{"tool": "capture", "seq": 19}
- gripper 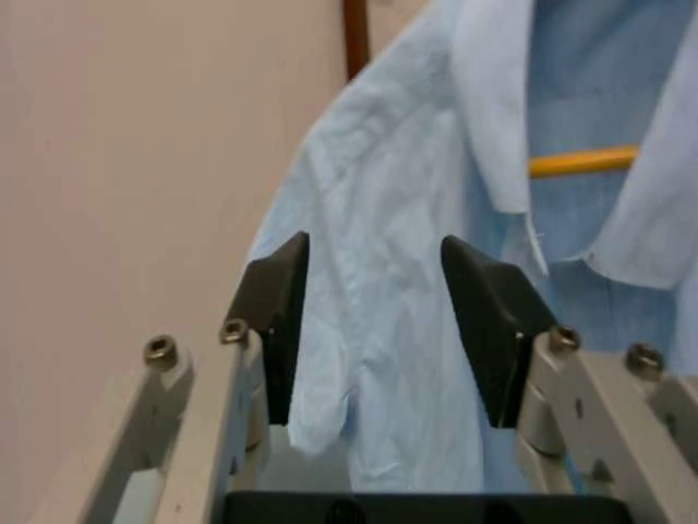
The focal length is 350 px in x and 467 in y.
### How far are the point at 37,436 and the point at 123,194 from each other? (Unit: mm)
246

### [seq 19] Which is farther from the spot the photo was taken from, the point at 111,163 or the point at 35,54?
point at 111,163

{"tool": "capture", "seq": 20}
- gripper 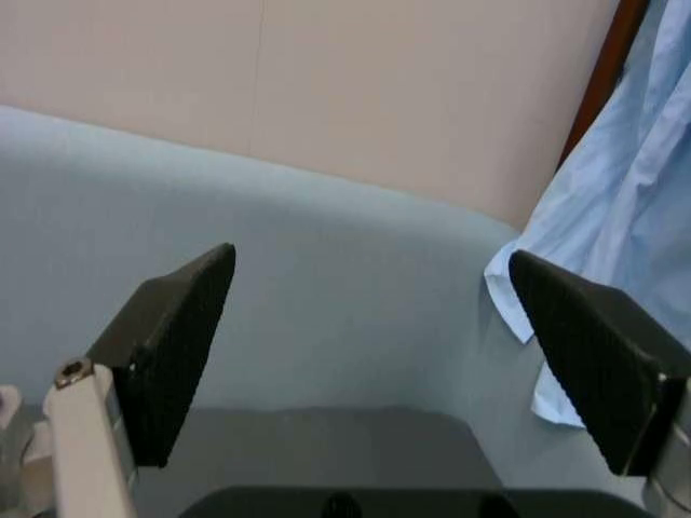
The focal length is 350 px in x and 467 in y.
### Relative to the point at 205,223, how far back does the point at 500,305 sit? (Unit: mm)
132

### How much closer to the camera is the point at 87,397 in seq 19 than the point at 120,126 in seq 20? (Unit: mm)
165

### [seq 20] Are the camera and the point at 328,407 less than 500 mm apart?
no

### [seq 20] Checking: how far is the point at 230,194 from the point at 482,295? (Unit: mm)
572

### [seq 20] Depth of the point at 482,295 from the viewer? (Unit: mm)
807

